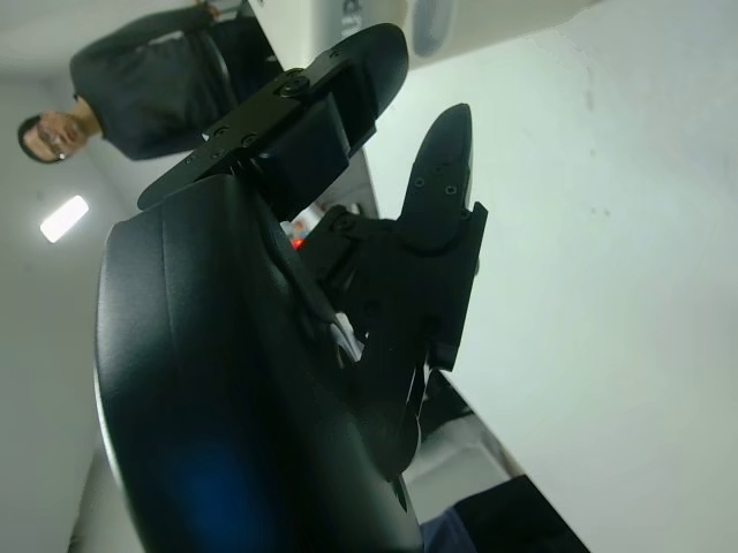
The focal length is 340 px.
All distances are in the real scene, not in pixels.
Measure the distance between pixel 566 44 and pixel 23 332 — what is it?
9.834 ft

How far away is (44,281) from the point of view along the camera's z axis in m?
2.315

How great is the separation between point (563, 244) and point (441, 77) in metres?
0.189

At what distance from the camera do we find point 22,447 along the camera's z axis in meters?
1.938

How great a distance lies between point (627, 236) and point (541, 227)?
7.0 cm

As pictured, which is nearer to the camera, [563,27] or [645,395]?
[563,27]

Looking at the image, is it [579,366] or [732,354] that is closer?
[732,354]

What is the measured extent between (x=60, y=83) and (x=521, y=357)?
12.515ft

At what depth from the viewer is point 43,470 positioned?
2.012 metres

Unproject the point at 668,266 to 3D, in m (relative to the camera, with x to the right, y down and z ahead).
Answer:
(0.191, -0.001, 0.210)

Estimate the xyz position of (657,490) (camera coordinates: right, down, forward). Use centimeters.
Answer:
(26.6, 19.9, 29.7)

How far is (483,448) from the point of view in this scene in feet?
5.135

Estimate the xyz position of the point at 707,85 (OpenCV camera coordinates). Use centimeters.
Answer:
(16.3, -8.5, 15.4)

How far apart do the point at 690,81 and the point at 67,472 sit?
124.87 inches

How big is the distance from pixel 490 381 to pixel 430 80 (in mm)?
423

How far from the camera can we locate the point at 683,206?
0.616 feet

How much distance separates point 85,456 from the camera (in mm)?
2278

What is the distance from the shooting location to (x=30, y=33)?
2292 millimetres

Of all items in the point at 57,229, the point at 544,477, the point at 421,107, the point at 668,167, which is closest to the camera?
the point at 668,167

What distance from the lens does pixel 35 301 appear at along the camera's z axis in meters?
2.231

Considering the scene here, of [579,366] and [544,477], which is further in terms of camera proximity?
[544,477]

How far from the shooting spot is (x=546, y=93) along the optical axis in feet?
0.766

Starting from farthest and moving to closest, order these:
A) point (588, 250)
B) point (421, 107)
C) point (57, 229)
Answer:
point (57, 229) > point (421, 107) > point (588, 250)
